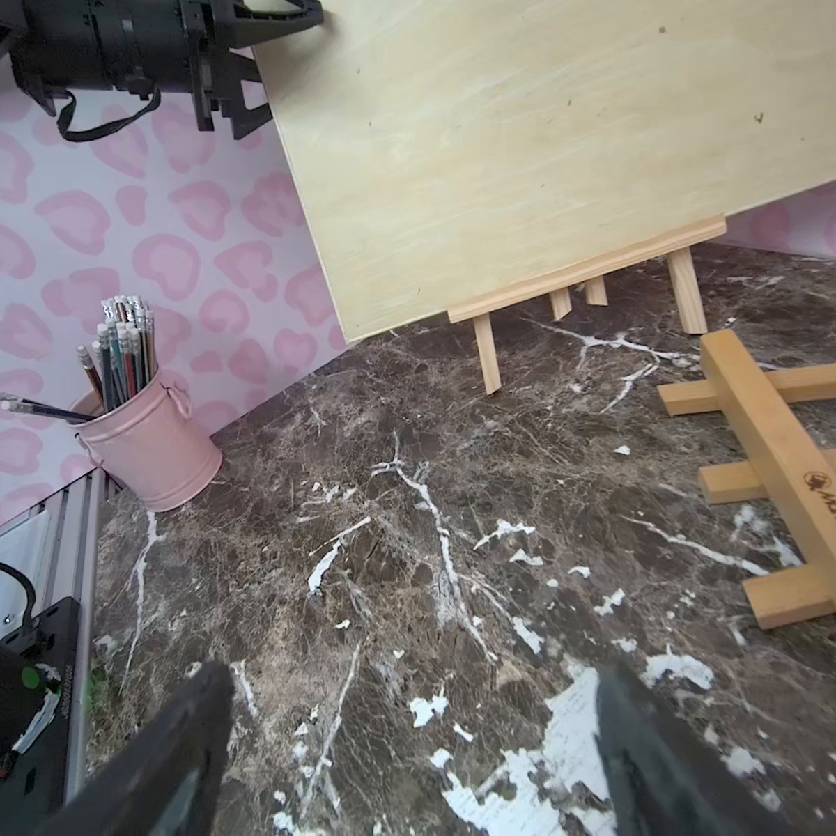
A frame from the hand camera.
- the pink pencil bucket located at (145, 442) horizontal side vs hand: left
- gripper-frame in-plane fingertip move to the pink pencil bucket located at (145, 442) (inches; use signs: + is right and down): (-9.9, 5.0)
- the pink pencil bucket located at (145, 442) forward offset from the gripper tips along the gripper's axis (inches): 12.6
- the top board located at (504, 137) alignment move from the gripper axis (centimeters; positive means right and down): (7.3, -11.0)
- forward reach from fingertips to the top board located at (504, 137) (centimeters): 36.6
